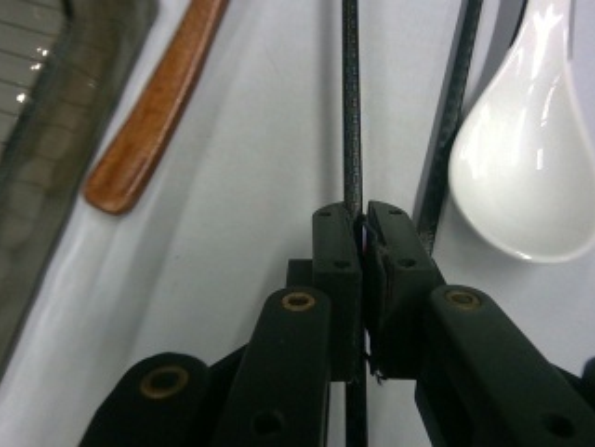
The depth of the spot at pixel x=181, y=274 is 12.6 centimetres.
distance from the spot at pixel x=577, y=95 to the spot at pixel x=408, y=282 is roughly 10.4 centimetres
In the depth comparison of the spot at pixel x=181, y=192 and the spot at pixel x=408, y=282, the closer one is the spot at pixel x=408, y=282.
